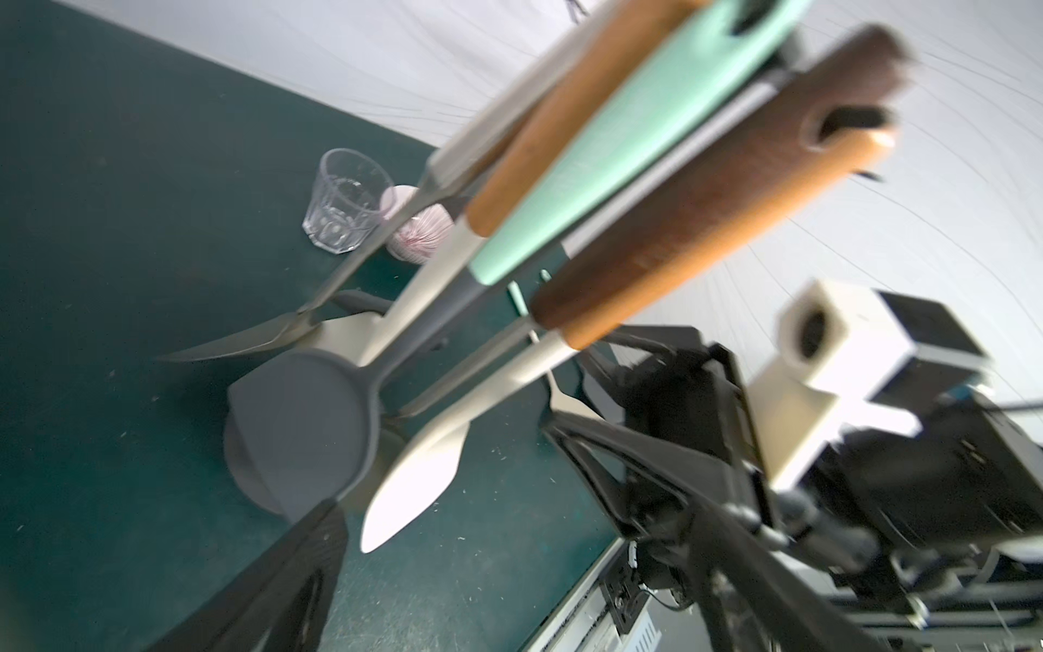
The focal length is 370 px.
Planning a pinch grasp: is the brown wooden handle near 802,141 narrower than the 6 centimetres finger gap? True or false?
true

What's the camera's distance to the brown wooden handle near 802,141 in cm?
8.6 centimetres or so.

